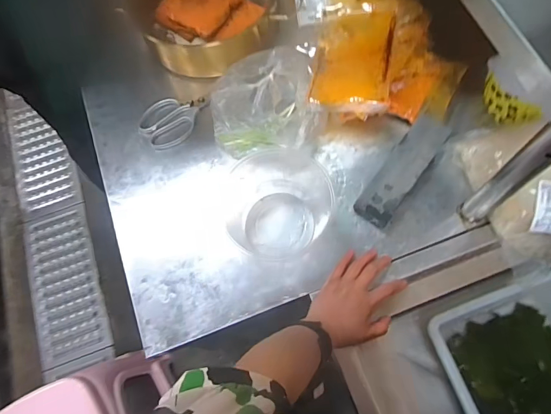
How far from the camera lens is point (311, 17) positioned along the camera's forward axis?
0.821 metres

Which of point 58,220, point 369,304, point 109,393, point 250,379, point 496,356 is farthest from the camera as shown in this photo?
point 58,220

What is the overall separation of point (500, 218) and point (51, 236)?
5.474 feet

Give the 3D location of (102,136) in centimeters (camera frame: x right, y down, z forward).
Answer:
(-33.3, -13.5, 76.9)

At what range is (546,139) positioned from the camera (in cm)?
44.7

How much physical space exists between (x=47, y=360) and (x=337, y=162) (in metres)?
1.409

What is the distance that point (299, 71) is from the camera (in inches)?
28.21

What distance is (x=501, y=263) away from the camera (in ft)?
2.144

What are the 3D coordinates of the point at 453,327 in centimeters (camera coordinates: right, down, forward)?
(34.9, 23.6, 78.1)

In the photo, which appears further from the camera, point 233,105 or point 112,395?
point 112,395

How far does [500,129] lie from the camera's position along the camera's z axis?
2.381ft

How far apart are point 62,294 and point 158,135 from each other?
114.6 cm

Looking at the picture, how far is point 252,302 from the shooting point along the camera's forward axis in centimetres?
64.2

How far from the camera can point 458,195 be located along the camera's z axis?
27.57 inches

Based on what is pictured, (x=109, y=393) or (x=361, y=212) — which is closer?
(x=361, y=212)

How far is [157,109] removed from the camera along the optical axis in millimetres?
773

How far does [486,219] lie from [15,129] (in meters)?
1.977

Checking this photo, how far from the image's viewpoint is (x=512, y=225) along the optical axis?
62.1 cm

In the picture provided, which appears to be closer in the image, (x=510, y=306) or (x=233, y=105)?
(x=233, y=105)

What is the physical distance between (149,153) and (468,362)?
0.715 m

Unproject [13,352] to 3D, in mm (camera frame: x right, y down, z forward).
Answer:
(-1001, 556, 1527)

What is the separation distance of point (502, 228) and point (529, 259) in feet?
0.220

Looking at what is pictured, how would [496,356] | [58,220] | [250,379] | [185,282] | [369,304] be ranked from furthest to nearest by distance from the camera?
[58,220], [496,356], [185,282], [369,304], [250,379]
